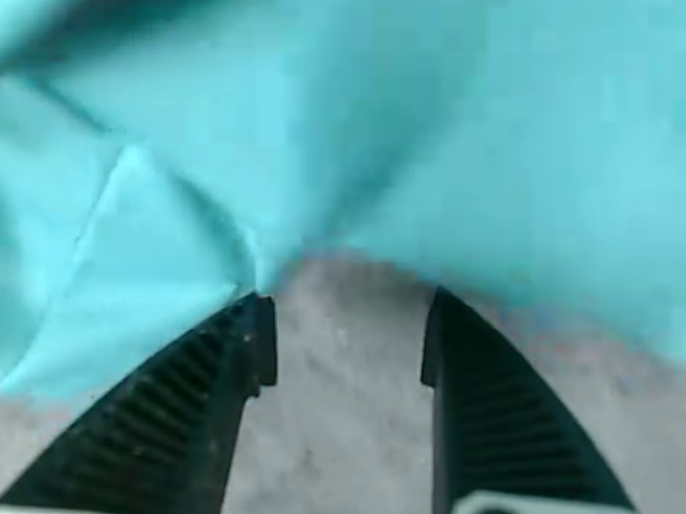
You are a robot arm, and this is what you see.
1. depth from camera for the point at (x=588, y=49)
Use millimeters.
101
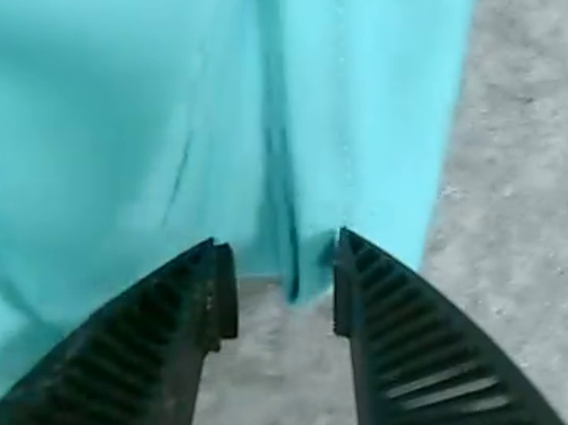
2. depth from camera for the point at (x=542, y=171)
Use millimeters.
164
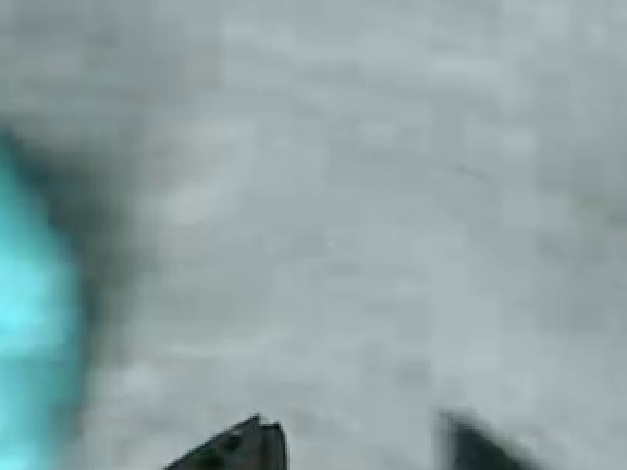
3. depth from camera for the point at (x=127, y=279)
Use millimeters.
195
